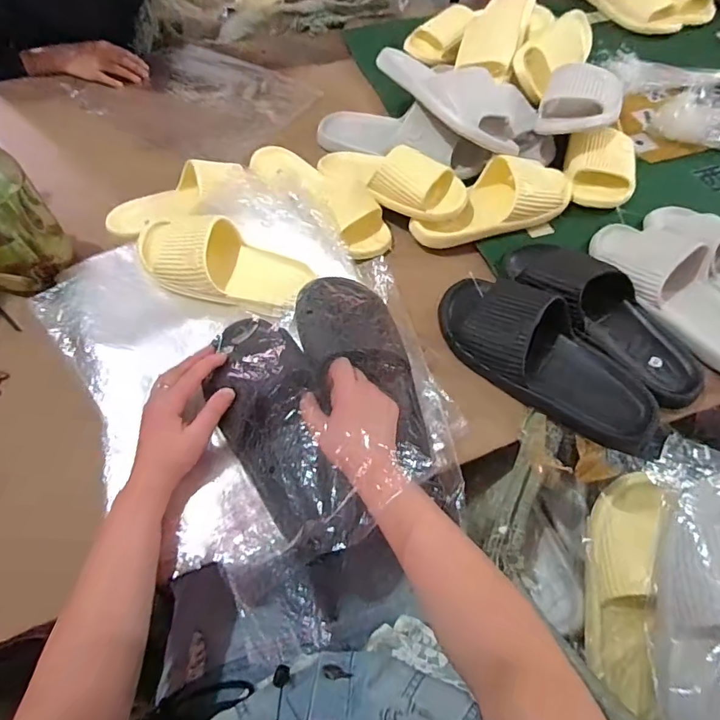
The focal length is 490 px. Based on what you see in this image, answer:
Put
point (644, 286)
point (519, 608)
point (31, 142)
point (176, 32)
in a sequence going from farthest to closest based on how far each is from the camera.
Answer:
point (176, 32), point (31, 142), point (644, 286), point (519, 608)

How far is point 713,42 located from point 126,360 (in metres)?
1.244

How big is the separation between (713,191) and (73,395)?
1.003 meters

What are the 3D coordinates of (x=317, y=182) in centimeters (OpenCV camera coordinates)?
(-5.8, -24.1, 66.4)

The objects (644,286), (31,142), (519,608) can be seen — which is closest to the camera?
(519,608)

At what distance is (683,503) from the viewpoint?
0.476 metres

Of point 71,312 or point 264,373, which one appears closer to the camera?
point 264,373

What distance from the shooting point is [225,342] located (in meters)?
0.567

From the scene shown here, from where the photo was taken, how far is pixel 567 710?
36.2 cm

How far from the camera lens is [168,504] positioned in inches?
19.14

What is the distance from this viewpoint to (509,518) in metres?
0.547

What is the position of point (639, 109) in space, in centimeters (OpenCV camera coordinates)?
(51.1, -45.8, 89.1)

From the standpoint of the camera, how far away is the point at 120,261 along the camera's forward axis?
635 millimetres

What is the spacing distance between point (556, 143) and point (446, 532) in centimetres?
66.4

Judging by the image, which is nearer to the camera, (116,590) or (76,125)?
(116,590)

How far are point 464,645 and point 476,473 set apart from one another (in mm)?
232

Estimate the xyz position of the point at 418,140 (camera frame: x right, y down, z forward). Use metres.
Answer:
(0.090, -0.335, 0.744)

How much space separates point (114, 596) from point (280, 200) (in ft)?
1.636

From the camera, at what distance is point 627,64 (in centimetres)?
89.5

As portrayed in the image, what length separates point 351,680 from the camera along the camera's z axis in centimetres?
40.8

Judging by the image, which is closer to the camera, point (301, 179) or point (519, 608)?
point (519, 608)

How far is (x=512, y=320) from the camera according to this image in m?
0.564

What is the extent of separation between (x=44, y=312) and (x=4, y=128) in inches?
20.51
